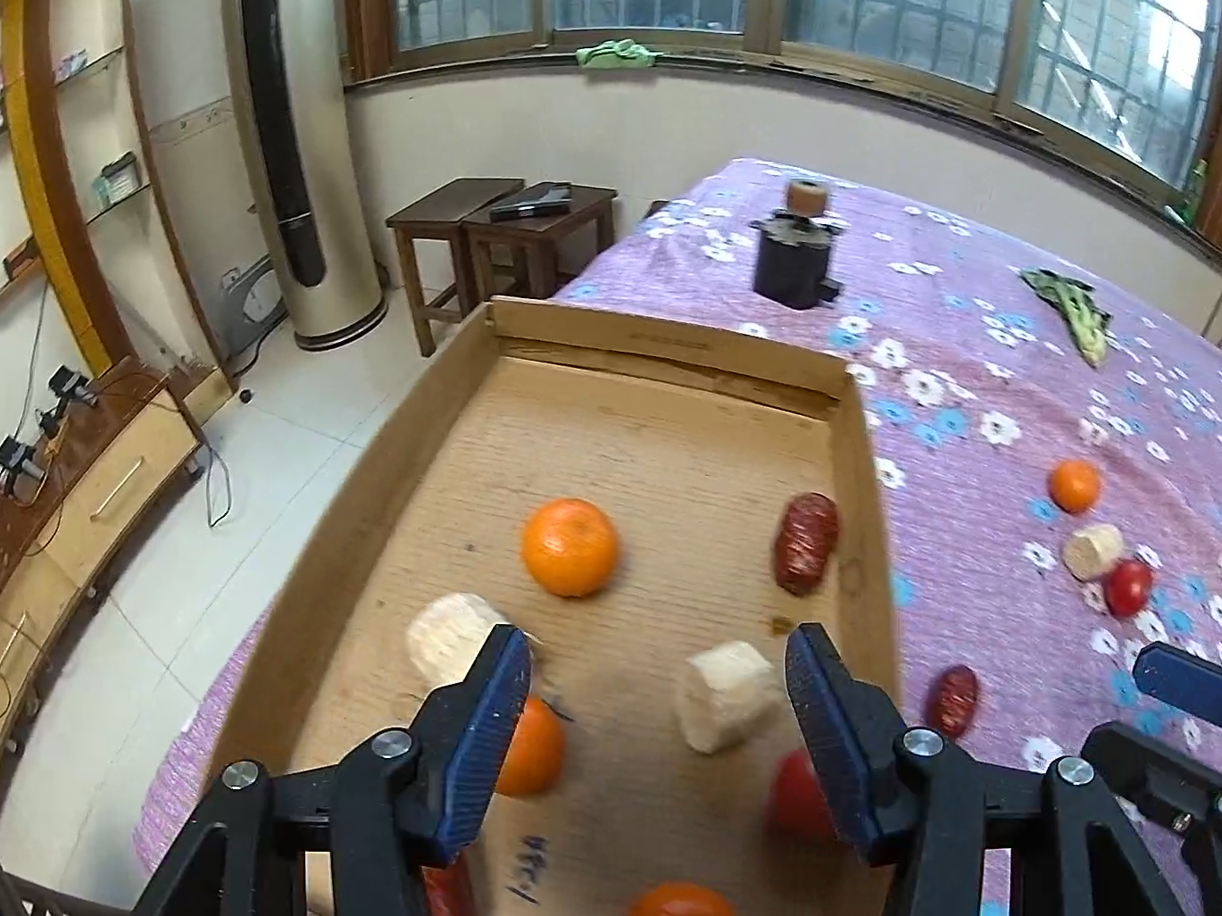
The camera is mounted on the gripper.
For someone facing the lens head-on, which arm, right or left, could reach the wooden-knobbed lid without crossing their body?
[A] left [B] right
[A] left

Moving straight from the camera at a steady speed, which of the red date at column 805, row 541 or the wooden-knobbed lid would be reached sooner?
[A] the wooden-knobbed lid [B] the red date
[B] the red date

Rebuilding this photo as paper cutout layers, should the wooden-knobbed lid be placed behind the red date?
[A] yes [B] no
[A] yes

